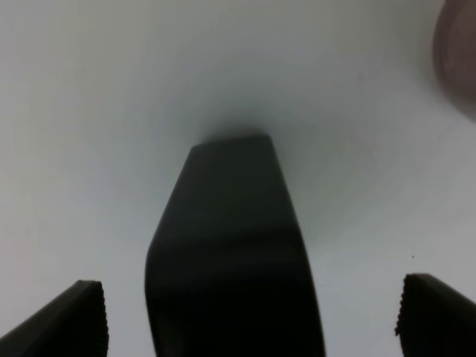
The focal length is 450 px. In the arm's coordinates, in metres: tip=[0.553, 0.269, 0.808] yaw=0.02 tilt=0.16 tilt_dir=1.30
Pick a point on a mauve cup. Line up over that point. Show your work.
Mauve cup: at (455, 33)
Spot straight below the gripper: (254, 290)
Gap right in the picture ≈ 0.072 m
Gap up in the picture ≈ 0.069 m
Picture right, in the arm's axes = (cos(yaw), sin(yaw)) = (cos(0.02), sin(0.02)) = (1.000, 0.020)
Picture up, in the arm's axes = (-sin(yaw), cos(yaw)) = (-0.020, 1.000)
Move = gap right · picture right + gap up · picture up = 0.072 · (1.000, 0.020) + 0.069 · (-0.020, 1.000) = (0.071, 0.070) m
Target = tip + move = (0.553, 0.269) + (0.071, 0.070) = (0.624, 0.339) m
Length of the move = √(0.071² + 0.070²) = 0.100 m
Lined up before the move (within 0.02 m)? 0.100 ≥ 0.02, so no
